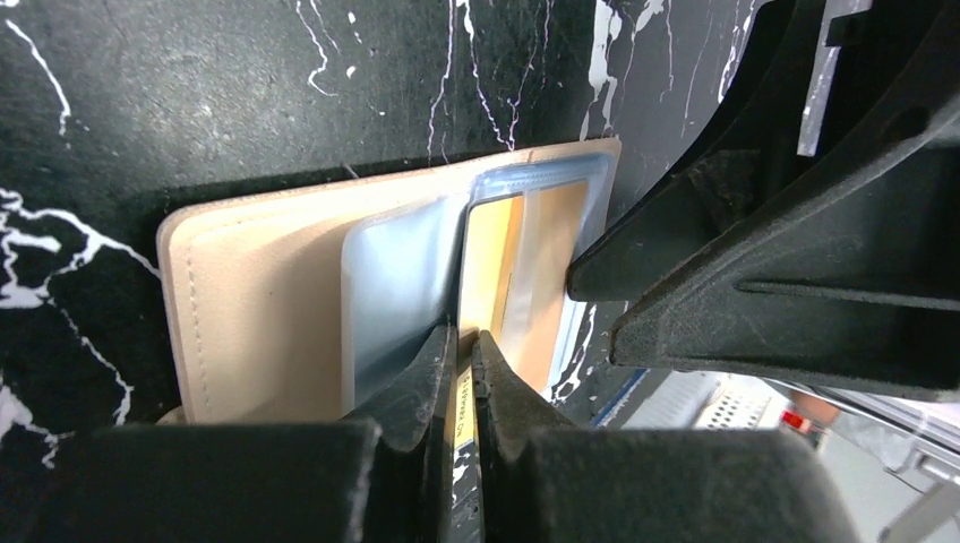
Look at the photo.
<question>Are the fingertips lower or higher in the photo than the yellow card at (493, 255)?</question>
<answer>lower</answer>
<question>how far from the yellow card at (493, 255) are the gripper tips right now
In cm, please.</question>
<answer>3 cm</answer>
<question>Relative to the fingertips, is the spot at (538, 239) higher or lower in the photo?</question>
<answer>higher</answer>
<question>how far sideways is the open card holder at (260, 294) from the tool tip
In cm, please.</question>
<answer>left by 4 cm</answer>
